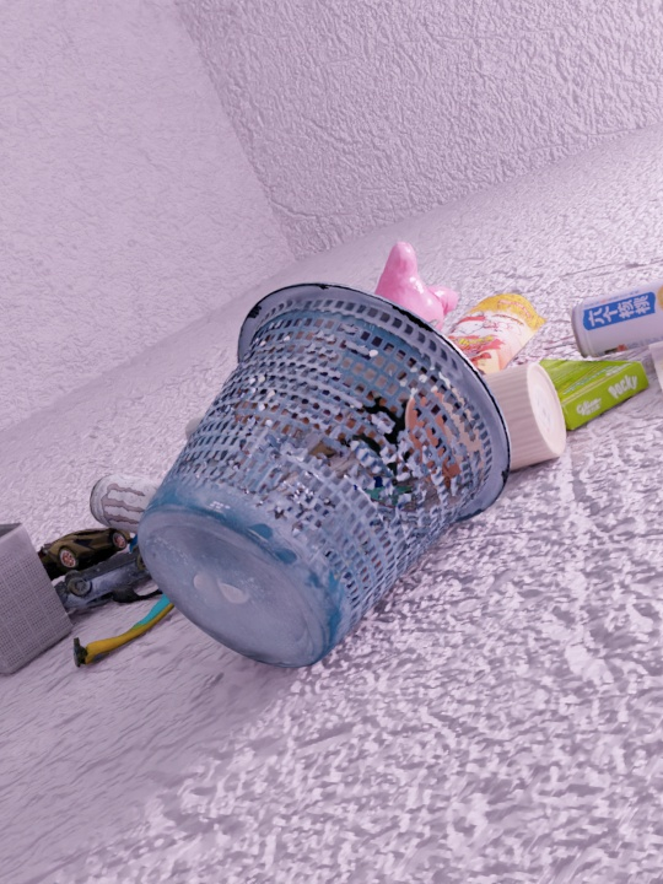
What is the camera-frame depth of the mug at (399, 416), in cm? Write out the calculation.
Edges: (380, 355), (380, 492)
Physical size parallel to the image plane ~ 12.5 cm
Size in pixels = 492 - 355 = 137 px
Focal length ~ 1130 px
Depth = focal length * physical size / size in pixels = 1130 * 12.5 / 137 = 103.1 cm
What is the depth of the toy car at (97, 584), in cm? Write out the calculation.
Edges: (62, 604), (145, 567)
Physical size parallel to the image plane ~ 8.9 cm
Size in pixels = sqrt((145 - 62)**2 + (604 - 567)**2) = 91 px
Depth = focal length * physical size / size in pixels = 1130 * 8.9 / 91 = 110.5 cm
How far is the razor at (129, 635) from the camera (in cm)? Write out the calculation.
Edges: (74, 656), (173, 605)
Physical size parallel to the image plane ~ 9.5 cm
Size in pixels = sqrt((173 - 74)**2 + (656 - 605)**2) = 111 px
Depth = focal length * physical size / size in pixels = 1130 * 9.5 / 111 = 96.7 cm
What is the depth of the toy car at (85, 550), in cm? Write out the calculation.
Edges: (42, 565), (128, 533)
Physical size parallel to the image plane ~ 9.6 cm
Size in pixels = sqrt((128 - 42)**2 + (565 - 533)**2) = 92 px
Depth = focal length * physical size / size in pixels = 1130 * 9.6 / 92 = 117.9 cm
